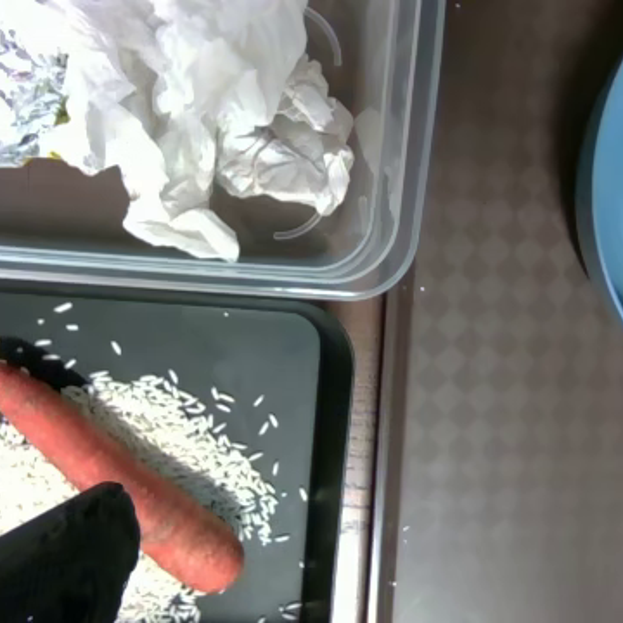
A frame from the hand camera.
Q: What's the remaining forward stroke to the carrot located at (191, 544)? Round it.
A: 9 cm
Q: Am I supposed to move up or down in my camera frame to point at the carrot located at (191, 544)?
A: down
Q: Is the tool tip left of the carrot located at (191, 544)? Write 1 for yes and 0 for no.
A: 0
